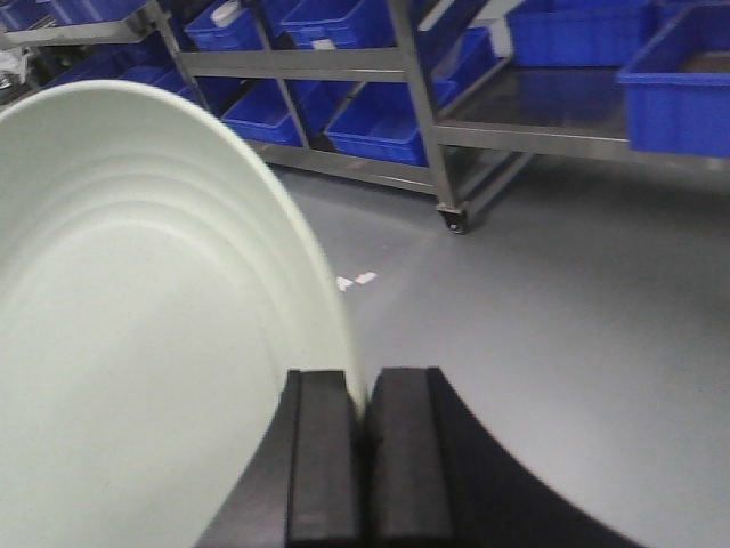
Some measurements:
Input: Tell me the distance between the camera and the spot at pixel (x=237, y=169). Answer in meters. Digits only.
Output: 0.16
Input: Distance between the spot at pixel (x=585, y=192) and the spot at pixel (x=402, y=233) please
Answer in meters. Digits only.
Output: 0.58
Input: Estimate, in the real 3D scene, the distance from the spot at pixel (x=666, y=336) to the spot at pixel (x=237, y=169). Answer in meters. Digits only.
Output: 1.34
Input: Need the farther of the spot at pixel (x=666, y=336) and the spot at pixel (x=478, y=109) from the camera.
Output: spot at pixel (x=478, y=109)
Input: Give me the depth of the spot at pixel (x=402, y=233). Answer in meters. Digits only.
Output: 1.87
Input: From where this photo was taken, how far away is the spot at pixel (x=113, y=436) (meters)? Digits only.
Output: 0.19
